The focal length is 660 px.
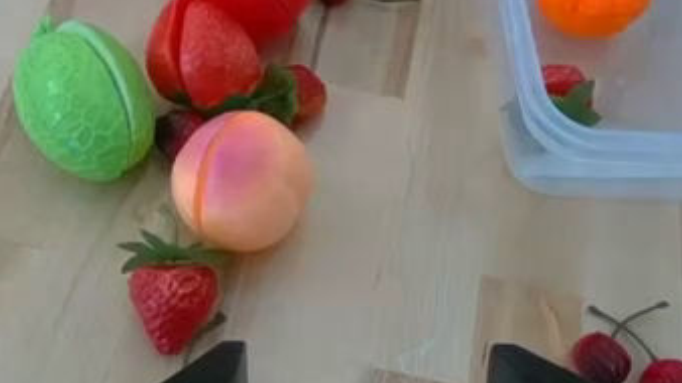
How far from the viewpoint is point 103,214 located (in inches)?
10.44

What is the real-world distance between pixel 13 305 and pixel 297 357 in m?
0.112

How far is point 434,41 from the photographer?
333 mm

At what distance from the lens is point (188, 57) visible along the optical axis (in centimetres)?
26.5

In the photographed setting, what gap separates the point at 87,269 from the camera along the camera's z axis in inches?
9.95

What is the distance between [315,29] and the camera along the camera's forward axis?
1.075 ft

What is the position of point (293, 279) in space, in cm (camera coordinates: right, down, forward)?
(-1.9, 3.6, 26.2)

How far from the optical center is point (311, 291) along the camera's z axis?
0.260 meters

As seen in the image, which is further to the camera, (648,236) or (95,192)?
(648,236)

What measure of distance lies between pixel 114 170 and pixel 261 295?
76 mm

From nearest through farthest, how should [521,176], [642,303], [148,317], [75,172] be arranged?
[148,317] < [75,172] < [642,303] < [521,176]

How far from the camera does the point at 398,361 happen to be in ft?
0.820

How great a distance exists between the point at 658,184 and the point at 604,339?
0.093 metres

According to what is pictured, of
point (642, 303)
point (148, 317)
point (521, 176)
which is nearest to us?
point (148, 317)

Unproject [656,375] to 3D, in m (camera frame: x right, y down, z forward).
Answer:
(0.120, 0.070, 0.247)

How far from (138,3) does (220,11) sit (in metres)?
0.066

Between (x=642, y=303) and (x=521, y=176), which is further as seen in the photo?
(x=521, y=176)

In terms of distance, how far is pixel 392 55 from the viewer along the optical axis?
0.325 metres

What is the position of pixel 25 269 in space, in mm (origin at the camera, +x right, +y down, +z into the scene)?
(-125, 31, 250)

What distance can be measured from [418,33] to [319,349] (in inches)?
6.68

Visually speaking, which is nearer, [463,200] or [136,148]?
[136,148]

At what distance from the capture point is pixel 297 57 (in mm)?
318

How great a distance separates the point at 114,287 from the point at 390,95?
0.499 feet
